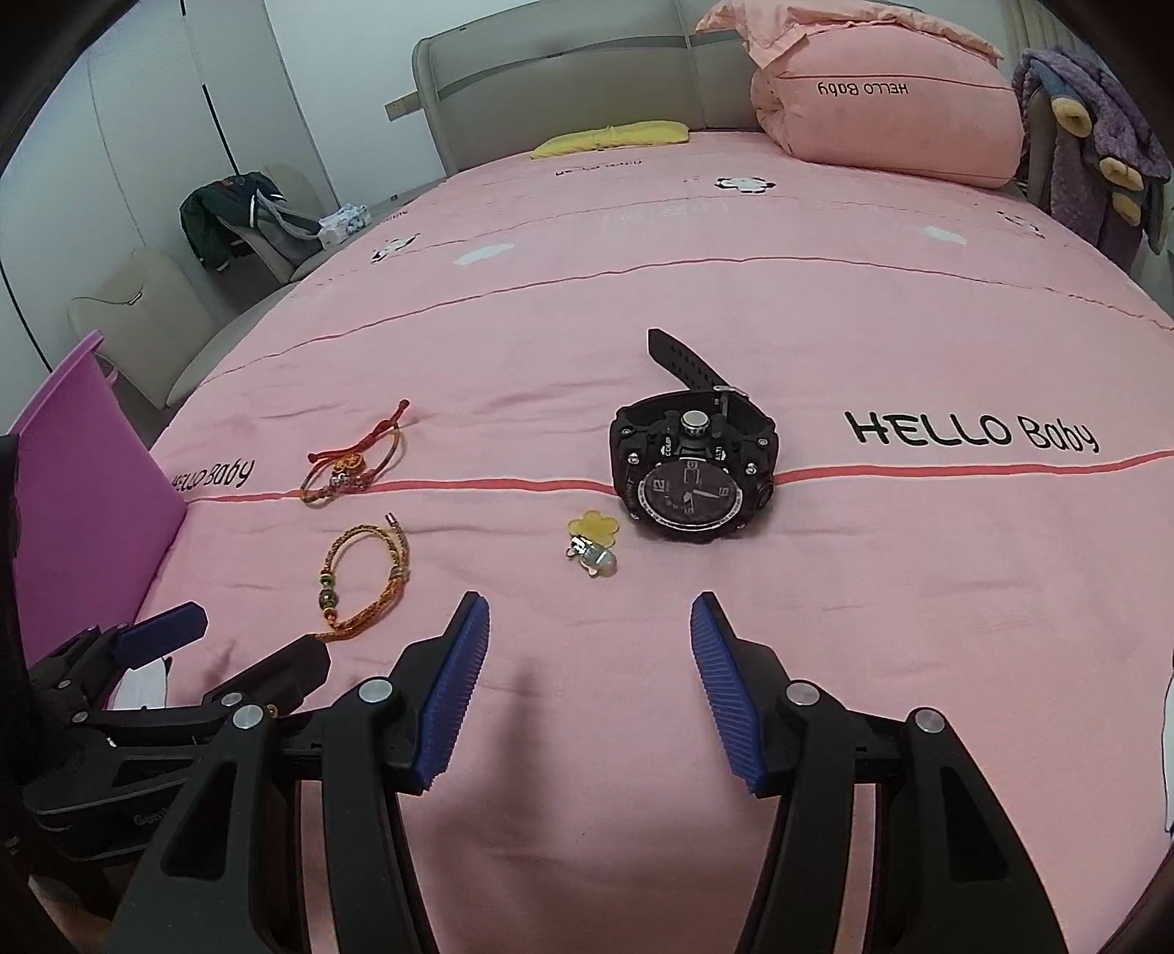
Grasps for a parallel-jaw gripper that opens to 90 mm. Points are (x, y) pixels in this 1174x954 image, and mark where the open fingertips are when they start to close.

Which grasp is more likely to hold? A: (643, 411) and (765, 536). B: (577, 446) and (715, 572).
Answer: A

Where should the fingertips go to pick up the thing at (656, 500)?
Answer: [[588, 468], [801, 462]]

